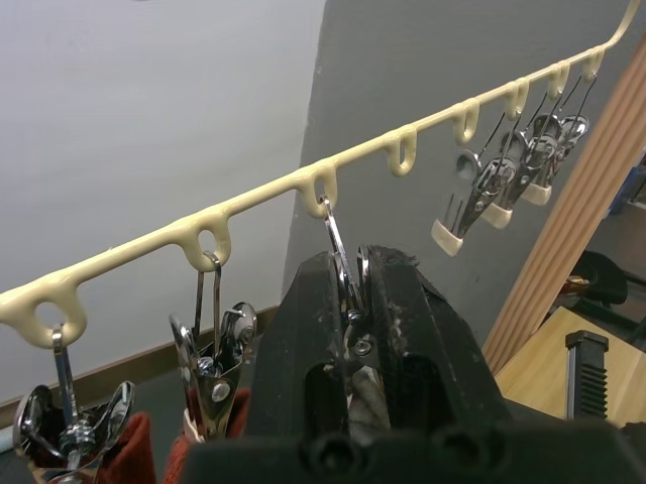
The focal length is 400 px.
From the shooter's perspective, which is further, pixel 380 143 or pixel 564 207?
pixel 564 207

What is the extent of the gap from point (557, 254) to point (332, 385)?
438mm

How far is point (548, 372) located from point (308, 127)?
0.766 metres

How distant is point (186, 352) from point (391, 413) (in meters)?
0.082

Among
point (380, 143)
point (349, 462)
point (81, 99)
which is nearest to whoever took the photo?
point (349, 462)

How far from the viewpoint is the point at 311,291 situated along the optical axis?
0.082 m

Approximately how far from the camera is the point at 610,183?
0.379 m

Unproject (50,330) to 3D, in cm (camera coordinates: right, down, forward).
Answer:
(-7.1, 2.4, 10.0)

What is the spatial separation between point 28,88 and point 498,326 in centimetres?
76.5

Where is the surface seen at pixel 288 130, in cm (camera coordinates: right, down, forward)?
(-10.1, -26.2, 97.9)

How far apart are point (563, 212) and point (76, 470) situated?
1.454ft

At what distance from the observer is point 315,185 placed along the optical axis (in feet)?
0.418

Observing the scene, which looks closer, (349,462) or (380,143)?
(349,462)

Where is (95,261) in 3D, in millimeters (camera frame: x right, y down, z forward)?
(-58, 6, 97)

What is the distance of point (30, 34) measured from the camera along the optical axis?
22.86 inches

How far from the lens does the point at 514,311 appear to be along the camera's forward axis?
0.476 metres

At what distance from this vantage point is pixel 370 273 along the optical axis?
0.090 meters

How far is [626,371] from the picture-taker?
43.7 cm

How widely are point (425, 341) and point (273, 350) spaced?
26 millimetres

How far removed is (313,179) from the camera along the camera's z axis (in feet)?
0.391

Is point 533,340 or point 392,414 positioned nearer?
point 392,414

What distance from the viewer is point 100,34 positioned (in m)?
0.633

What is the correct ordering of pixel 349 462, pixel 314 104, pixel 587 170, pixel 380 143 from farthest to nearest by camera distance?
pixel 314 104, pixel 587 170, pixel 380 143, pixel 349 462
